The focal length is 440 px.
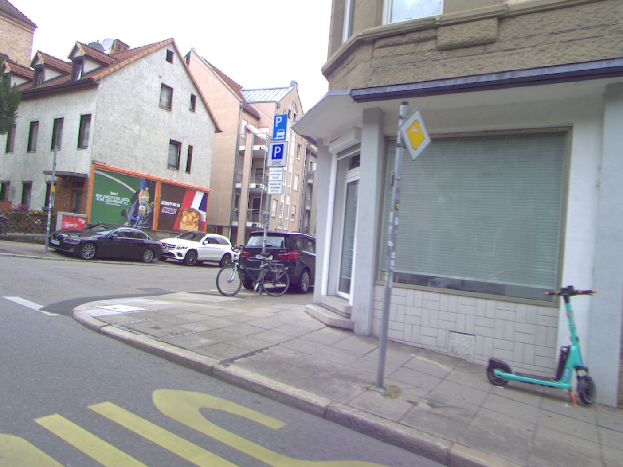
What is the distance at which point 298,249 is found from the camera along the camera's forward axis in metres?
11.4

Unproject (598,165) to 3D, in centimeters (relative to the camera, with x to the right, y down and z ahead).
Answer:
(339, -78, 516)

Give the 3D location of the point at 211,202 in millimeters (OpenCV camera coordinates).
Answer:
(-7489, -2222, 32805)

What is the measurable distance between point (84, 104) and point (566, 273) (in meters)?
22.0

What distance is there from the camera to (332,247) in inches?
320

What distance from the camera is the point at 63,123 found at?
70.9 feet

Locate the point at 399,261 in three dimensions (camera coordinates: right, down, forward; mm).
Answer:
(1294, 401, 6448)

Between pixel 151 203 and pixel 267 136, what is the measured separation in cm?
1091

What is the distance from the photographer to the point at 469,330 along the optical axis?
19.2 ft

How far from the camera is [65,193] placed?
21155mm

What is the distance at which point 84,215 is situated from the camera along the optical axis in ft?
65.7

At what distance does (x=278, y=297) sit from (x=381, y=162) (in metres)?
4.75

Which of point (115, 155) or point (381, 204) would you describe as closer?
point (381, 204)

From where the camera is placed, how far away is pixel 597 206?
16.9ft

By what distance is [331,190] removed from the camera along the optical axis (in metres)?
8.27

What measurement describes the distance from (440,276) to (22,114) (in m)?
25.6

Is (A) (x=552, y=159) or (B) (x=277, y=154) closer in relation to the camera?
(A) (x=552, y=159)

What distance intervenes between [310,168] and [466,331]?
1617 inches

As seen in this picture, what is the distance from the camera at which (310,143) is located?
30.3ft

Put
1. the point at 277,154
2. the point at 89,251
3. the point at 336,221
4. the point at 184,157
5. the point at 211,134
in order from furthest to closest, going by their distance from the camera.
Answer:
the point at 211,134
the point at 184,157
the point at 89,251
the point at 277,154
the point at 336,221

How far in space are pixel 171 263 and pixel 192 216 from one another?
6220 millimetres

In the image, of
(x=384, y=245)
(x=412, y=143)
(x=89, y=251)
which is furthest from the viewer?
(x=89, y=251)

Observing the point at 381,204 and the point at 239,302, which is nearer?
the point at 381,204
